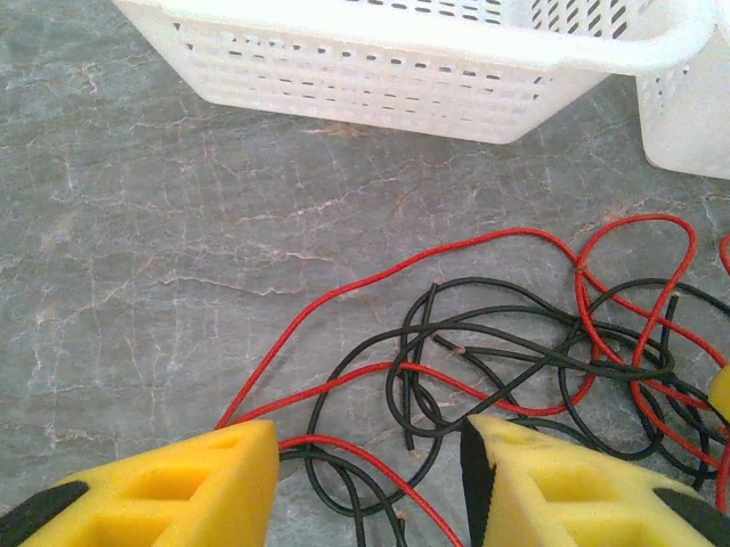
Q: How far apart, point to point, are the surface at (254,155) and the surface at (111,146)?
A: 8.1 cm
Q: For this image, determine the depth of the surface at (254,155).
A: 25.6 cm
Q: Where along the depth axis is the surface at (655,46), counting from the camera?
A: 16.0 cm
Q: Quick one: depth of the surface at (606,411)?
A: 21.9 cm
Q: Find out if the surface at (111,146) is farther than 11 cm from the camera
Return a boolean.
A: True
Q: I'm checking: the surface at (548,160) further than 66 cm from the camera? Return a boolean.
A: False
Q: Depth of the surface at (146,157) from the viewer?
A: 25.1 cm
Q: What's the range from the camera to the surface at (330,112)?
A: 25.0 cm
